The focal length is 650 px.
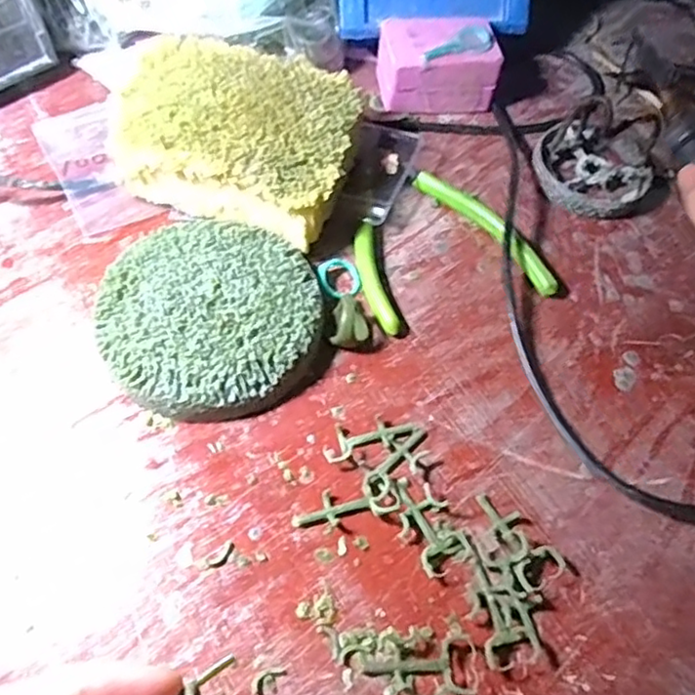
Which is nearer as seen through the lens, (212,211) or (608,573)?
(608,573)

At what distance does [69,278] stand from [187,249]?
6.7 centimetres

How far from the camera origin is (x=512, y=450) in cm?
29.7

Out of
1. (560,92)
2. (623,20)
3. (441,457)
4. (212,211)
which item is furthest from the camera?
(623,20)

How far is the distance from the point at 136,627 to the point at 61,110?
303 mm

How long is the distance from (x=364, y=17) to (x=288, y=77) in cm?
9.2

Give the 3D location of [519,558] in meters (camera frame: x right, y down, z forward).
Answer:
(0.071, 0.087, 0.265)

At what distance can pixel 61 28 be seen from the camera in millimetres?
398

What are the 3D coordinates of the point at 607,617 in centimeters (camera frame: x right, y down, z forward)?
(10.5, 10.9, 26.1)

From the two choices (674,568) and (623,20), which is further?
(623,20)

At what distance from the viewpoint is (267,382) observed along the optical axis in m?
0.290

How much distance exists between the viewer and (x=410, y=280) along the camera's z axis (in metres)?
0.343

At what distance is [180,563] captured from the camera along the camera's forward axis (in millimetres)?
262

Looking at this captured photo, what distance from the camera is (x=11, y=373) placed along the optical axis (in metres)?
0.303

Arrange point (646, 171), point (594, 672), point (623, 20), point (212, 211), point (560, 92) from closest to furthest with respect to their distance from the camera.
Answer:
1. point (594, 672)
2. point (212, 211)
3. point (646, 171)
4. point (560, 92)
5. point (623, 20)

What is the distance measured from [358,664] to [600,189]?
29.2 cm

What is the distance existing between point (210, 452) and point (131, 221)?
144 mm

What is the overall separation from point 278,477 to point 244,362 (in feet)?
0.173

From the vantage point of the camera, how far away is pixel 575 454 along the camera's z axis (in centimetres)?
29.5

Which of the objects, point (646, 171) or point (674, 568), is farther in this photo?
point (646, 171)

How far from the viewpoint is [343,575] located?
0.862ft

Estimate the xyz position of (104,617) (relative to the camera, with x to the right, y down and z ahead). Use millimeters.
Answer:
(-93, 104, 249)

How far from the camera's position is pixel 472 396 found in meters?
0.309
